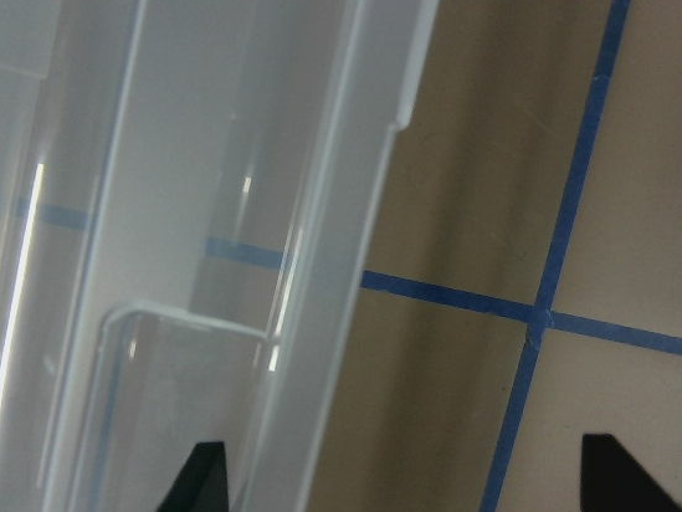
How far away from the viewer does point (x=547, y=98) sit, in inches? approximately 12.1 in
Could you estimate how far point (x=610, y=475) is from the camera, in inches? approximately 5.0 in
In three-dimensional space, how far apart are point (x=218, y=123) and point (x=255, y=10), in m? approximately 0.062 m
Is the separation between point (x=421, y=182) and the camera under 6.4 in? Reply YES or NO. NO
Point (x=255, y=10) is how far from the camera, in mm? approximately 299 mm
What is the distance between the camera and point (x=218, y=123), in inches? approximately 12.1 in
